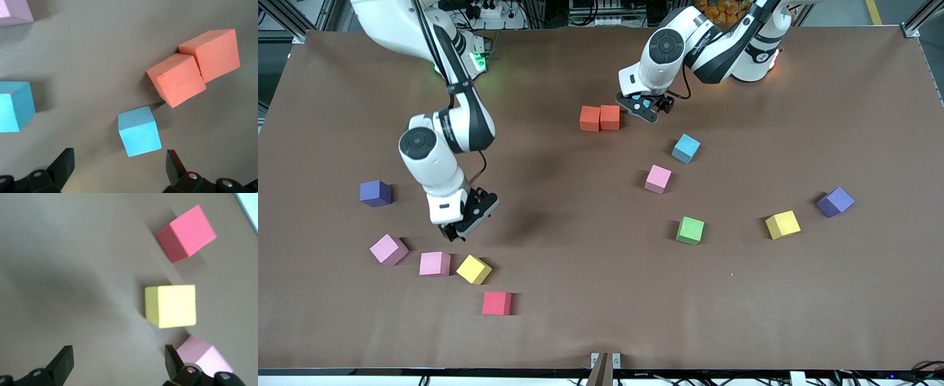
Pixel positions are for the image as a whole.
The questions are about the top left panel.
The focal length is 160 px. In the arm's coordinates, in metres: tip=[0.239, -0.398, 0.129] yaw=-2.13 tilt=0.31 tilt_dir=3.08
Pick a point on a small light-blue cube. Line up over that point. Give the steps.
Small light-blue cube: pixel (139, 130)
Going straight down, the gripper lands at: (113, 105)
Error right in the picture ≈ 0.037 m
Error up in the picture ≈ -0.023 m
Picture right, in the arm's axes = (cos(yaw), sin(yaw)) = (cos(-2.13), sin(-2.13)) = (-0.531, -0.848)
Picture up, in the arm's axes = (-sin(yaw), cos(yaw)) = (0.848, -0.531)
Move = error right · picture right + error up · picture up = 0.037 · (-0.531, -0.848) + (-0.023) · (0.848, -0.531) = (-0.039, -0.019) m
New position = tip + move = (0.239, -0.398) + (-0.039, -0.019) = (0.200, -0.417) m
Length of the move = √((-0.039)² + (-0.019)²) = 0.043 m
Lined up before the move (within 0.02 m)? 0.043 ≥ 0.02, so no
